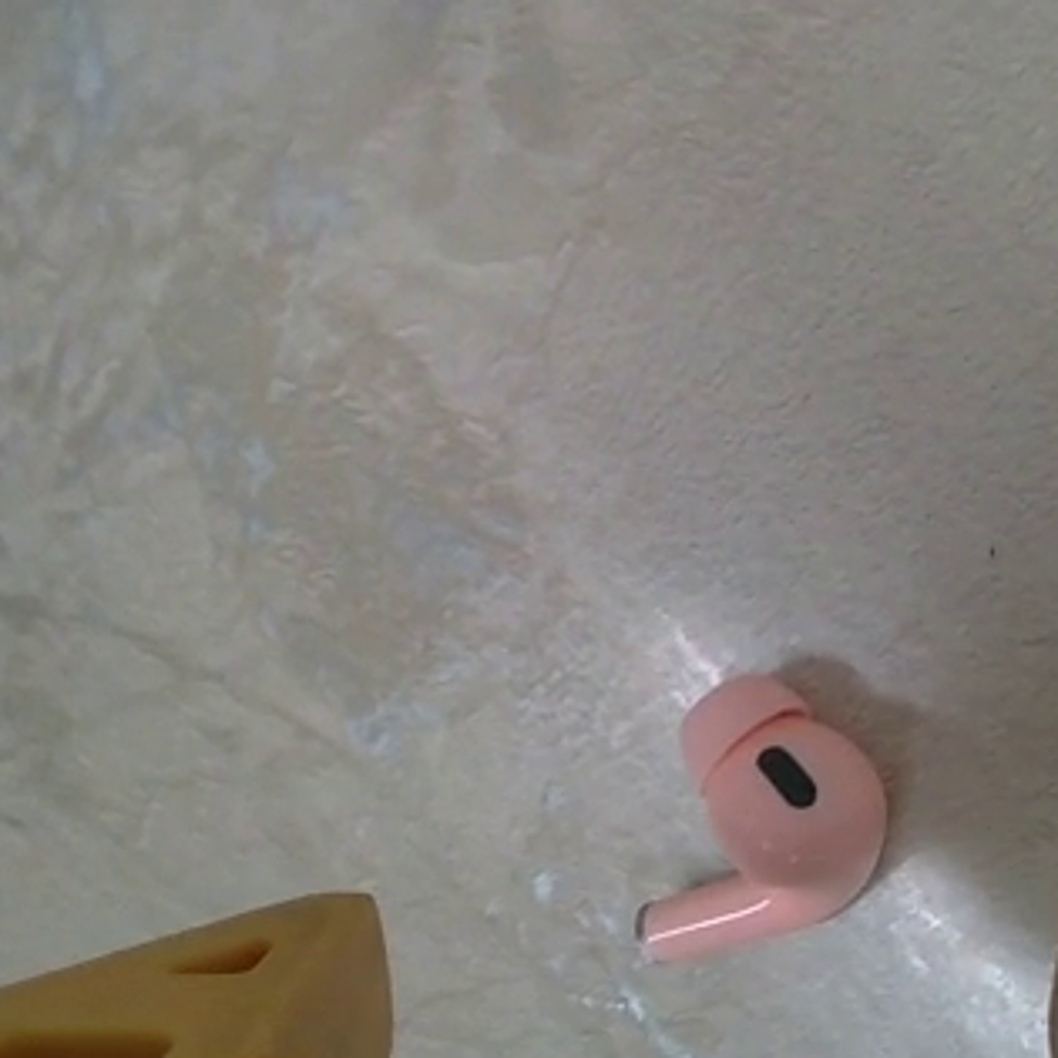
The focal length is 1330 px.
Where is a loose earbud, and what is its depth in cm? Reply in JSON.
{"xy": [777, 827], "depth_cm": 11.7}
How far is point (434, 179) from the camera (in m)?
0.151
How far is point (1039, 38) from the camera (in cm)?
11.4
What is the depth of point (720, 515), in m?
0.132
